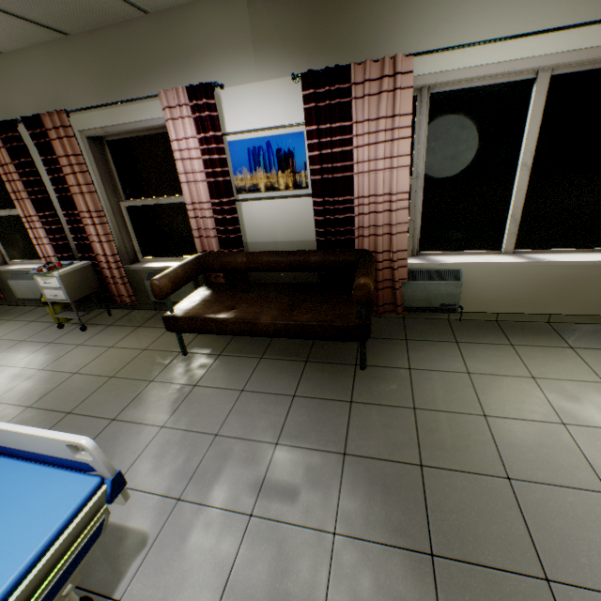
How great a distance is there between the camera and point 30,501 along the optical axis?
4.58ft

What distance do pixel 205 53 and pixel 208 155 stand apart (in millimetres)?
929

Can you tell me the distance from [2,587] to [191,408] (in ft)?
5.09

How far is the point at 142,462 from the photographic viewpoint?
220 centimetres

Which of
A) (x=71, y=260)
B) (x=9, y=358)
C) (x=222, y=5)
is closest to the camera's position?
(x=222, y=5)

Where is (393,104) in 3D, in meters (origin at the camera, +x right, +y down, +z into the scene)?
(0.83, -1.74, 2.67)

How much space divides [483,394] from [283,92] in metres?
3.32

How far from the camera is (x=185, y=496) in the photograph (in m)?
1.94

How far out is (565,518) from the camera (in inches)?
63.9

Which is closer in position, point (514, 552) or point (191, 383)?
point (514, 552)

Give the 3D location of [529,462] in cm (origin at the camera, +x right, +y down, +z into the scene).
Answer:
(146, 103, 192)

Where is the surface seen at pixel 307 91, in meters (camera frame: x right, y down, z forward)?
(0.07, -1.94, 2.79)

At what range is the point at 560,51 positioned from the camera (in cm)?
239

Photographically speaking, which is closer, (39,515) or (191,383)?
(39,515)

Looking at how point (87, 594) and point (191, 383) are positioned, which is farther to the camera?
point (191, 383)

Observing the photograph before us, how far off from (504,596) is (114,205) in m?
5.08

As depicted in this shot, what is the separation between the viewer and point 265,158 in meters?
3.27

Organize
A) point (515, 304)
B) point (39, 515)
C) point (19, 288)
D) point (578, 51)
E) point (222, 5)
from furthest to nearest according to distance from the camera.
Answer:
point (19, 288) > point (515, 304) > point (222, 5) > point (578, 51) > point (39, 515)

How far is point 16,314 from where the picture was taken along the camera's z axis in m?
5.02

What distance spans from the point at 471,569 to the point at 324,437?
106 cm

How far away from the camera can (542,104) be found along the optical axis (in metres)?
2.65

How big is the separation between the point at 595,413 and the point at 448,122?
8.99ft

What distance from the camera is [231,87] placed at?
306 cm
